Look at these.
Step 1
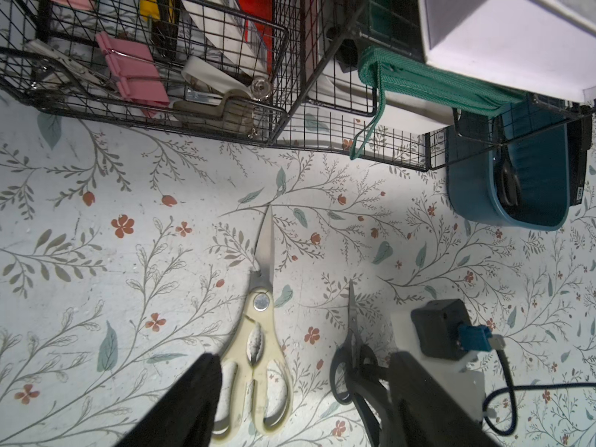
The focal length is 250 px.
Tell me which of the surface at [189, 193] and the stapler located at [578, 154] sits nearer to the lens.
The surface at [189, 193] is in front.
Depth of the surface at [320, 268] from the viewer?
26.8 centimetres.
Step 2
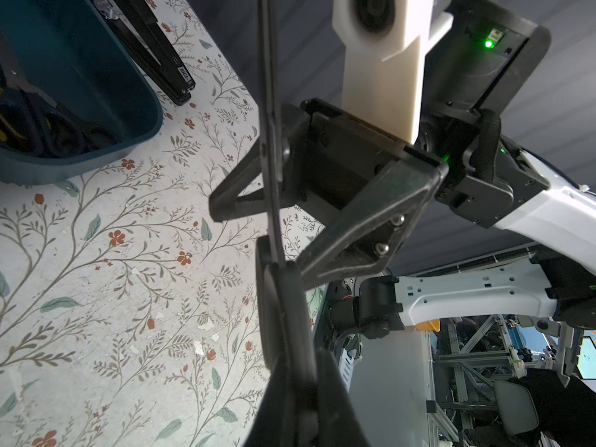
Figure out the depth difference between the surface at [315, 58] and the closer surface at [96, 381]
Approximately 32.4 centimetres.
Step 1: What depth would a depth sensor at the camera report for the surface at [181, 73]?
Its depth is about 21.2 centimetres.
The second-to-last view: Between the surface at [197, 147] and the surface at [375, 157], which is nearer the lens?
The surface at [197, 147], I think.
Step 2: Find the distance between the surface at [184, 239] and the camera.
Roughly 33.2 centimetres from the viewpoint.
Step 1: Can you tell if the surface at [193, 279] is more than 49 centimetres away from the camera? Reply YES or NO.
NO
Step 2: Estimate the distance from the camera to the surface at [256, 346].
It's roughly 35.8 centimetres from the lens.
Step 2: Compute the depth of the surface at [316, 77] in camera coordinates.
56.9 centimetres from the camera.
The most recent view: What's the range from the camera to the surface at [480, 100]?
17.8 centimetres or so.
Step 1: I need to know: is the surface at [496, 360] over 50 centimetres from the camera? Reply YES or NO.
NO
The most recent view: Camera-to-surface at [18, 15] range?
It's roughly 27.0 centimetres from the lens.
